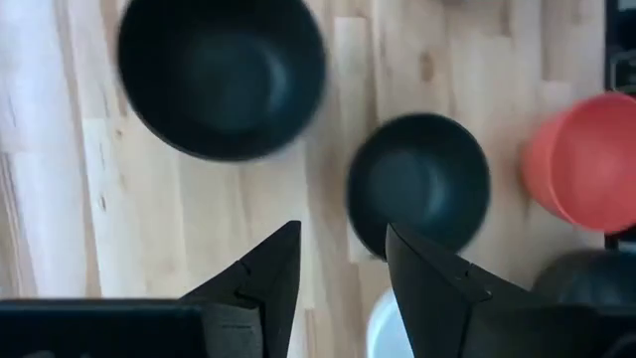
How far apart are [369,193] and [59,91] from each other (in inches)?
13.00

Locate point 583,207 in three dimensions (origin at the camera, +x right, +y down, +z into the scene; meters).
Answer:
(0.331, 0.032, 0.400)

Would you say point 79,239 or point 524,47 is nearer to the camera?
point 79,239

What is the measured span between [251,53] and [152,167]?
15.7 cm

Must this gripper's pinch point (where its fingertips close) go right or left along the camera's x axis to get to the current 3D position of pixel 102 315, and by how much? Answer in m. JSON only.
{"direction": "left", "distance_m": 0.033}

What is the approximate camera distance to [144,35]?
9.59 inches

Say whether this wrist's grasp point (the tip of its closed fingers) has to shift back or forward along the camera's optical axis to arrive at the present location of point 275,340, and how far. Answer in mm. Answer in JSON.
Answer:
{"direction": "back", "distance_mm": 42}

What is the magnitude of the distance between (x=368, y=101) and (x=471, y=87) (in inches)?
5.28

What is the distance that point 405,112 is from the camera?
1.246 feet

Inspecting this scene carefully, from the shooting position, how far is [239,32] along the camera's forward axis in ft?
0.97

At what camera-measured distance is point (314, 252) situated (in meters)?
0.37

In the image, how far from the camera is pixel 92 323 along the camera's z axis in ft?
0.11

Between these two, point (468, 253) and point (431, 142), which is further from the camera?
point (468, 253)

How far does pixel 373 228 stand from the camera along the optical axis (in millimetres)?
342

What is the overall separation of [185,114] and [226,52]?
70 mm

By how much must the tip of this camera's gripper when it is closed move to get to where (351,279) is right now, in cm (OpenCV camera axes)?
(2.7, 9.7, 27.1)

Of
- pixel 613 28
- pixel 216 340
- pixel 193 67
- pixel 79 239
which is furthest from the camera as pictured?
pixel 613 28

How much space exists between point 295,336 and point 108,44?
0.37m

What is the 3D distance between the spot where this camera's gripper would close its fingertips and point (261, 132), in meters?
0.22

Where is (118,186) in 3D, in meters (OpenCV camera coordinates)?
(-0.208, 0.005, 0.330)

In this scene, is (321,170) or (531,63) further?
(531,63)

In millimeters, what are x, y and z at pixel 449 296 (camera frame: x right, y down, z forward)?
(27, 24, 67)

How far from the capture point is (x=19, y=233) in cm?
31.6

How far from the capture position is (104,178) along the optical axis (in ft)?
1.07

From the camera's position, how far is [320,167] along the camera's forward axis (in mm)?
366

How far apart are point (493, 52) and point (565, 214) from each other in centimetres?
20.8

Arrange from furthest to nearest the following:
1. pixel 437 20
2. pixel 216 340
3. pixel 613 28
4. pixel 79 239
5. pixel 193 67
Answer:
pixel 613 28
pixel 437 20
pixel 79 239
pixel 193 67
pixel 216 340
